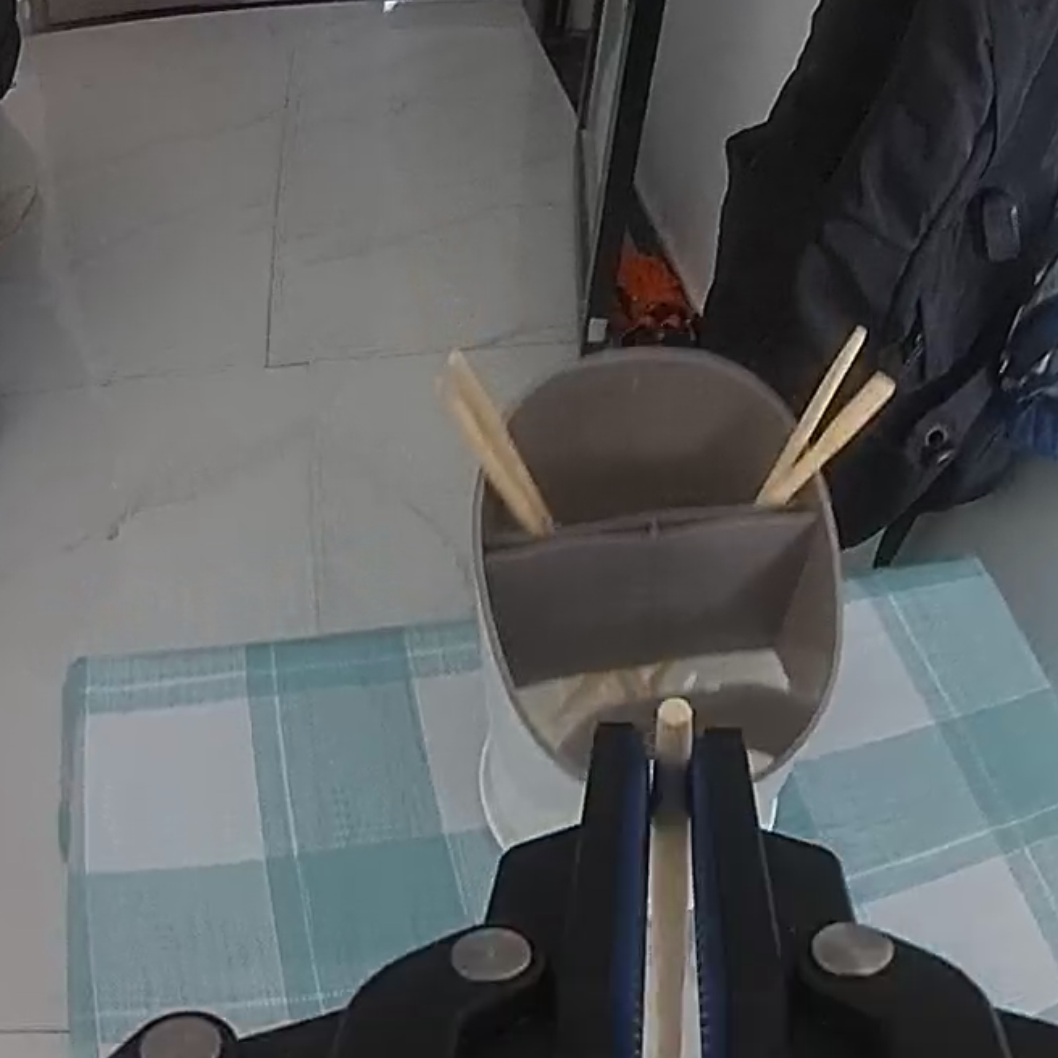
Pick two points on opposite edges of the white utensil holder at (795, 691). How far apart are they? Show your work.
True size: about 11.3 cm
Edge pixels: (476, 586), (838, 547)
Size in pixels = sqrt((838 - 476)^2 + (586 - 547)^2) = 364 px
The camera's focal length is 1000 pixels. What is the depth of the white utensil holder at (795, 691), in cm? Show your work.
Distance from the camera = focal length * true size / size in pixels = 1000 * 11.3 / 364 = 31.0 cm
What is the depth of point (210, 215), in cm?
137.9
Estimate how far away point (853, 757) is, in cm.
42.2
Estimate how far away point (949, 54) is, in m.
0.44
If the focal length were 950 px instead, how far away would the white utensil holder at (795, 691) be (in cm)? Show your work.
Distance from the camera = focal length * true size / size in pixels = 950 * 11.3 / 364 = 29.5 cm
